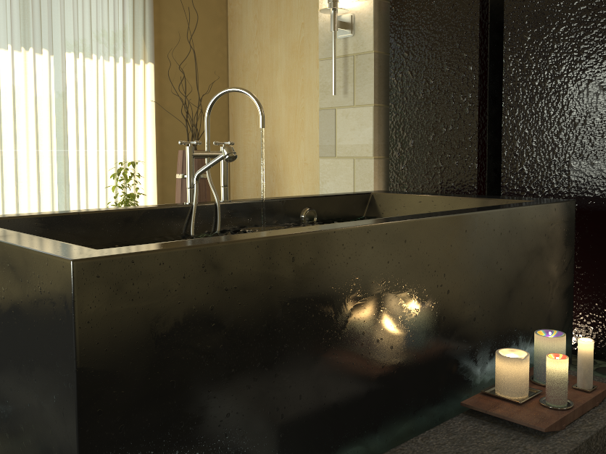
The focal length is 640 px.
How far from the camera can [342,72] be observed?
3891 millimetres

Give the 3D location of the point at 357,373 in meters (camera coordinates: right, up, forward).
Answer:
(0.15, -0.40, 1.77)

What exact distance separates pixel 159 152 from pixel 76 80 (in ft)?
2.65

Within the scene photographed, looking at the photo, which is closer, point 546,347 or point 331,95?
point 546,347

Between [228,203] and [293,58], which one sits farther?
[293,58]

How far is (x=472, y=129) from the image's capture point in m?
3.28

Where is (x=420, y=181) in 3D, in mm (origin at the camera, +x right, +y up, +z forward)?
(653, 254, 3555)

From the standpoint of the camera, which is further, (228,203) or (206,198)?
(206,198)

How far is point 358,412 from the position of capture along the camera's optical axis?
5.85ft

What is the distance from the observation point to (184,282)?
1.37m

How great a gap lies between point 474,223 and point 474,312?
30cm

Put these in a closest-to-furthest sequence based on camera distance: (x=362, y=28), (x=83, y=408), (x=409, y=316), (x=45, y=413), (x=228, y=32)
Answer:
(x=83, y=408) → (x=45, y=413) → (x=409, y=316) → (x=362, y=28) → (x=228, y=32)

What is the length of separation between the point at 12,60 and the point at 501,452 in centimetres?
376

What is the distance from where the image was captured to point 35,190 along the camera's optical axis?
4.27 m

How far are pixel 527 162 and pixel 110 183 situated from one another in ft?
9.46

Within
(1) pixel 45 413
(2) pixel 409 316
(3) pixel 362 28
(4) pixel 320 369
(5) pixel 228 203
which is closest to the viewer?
(1) pixel 45 413

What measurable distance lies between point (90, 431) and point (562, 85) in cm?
253

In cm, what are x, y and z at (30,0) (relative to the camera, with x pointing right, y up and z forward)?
(-175, 146, 413)

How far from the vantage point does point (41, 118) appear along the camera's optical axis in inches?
166

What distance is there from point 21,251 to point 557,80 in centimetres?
247

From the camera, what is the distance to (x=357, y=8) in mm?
3763

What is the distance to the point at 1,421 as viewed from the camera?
5.09 ft

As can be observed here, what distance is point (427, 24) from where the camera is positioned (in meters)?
3.43
